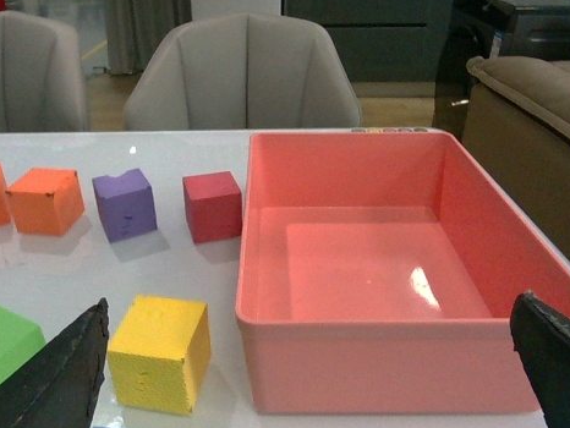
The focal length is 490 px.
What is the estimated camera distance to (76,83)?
981 mm

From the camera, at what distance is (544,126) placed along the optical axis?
52.17 inches

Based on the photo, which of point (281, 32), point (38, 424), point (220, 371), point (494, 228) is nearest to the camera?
point (38, 424)

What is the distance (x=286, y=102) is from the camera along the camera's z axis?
104.3 centimetres

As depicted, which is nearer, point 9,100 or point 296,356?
point 296,356

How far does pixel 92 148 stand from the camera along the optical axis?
803 millimetres

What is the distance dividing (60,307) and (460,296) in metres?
0.403

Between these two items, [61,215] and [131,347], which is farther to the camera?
[61,215]

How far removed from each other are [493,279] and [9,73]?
1.023m

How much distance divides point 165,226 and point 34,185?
163 mm

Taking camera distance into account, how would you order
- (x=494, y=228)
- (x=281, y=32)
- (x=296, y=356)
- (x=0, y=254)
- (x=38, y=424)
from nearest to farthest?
(x=38, y=424)
(x=296, y=356)
(x=494, y=228)
(x=0, y=254)
(x=281, y=32)

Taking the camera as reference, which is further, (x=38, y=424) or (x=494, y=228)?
(x=494, y=228)

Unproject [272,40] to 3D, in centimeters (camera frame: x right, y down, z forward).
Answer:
(-2.7, -36.4, 101.3)

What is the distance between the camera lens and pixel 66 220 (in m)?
0.581

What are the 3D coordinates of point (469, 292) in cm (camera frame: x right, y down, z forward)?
(18.6, 8.0, 50.8)

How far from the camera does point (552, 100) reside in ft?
4.266

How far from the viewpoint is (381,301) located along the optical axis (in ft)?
1.630

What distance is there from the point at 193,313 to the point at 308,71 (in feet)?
2.454

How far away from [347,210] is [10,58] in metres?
0.833

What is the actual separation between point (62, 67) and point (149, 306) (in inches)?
30.62

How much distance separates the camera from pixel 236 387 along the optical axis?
1.324 ft

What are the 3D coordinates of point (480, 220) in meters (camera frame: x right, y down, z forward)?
(0.200, 0.007, 0.515)

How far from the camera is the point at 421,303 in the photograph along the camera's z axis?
0.495m
